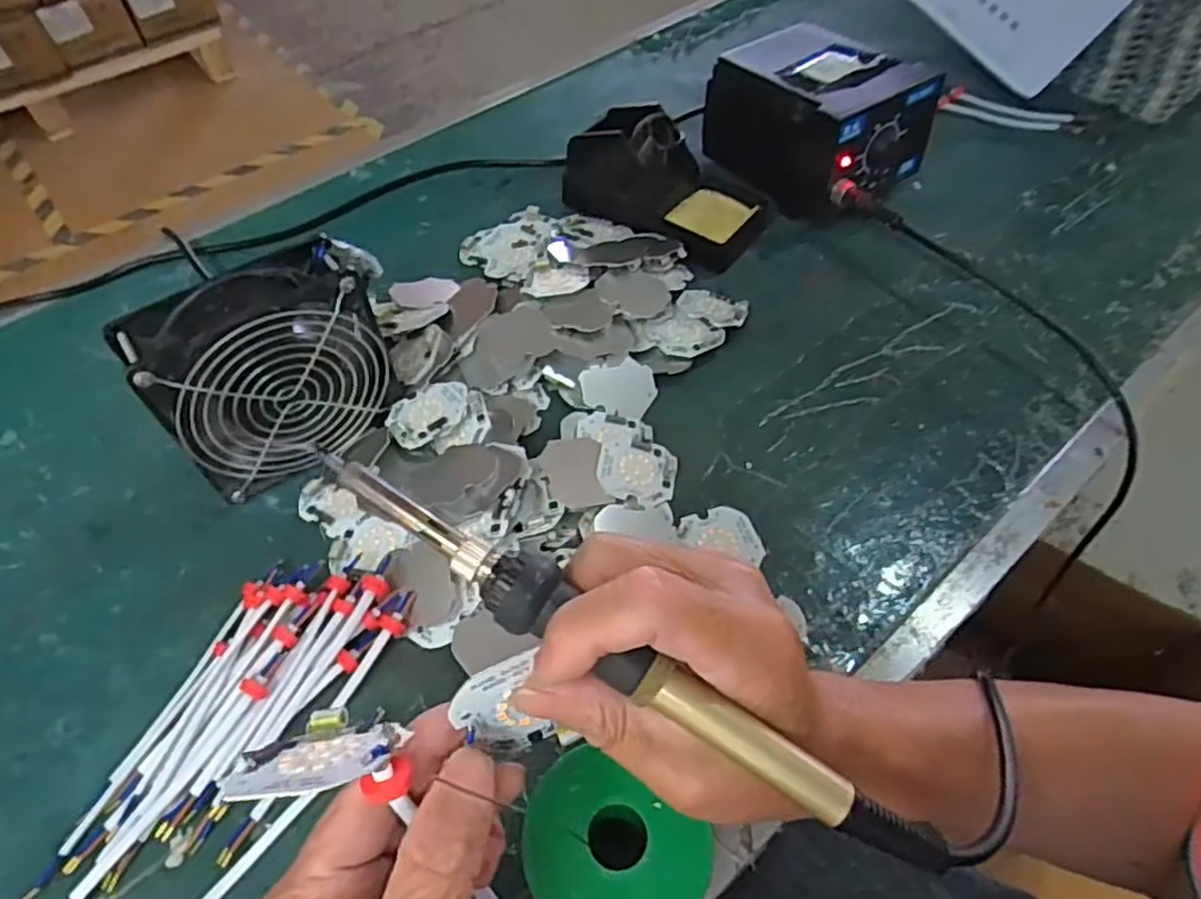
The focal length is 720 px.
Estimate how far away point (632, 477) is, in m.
0.42
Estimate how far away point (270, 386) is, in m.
0.38
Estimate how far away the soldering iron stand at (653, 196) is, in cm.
55.2
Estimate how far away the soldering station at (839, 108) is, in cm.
57.4
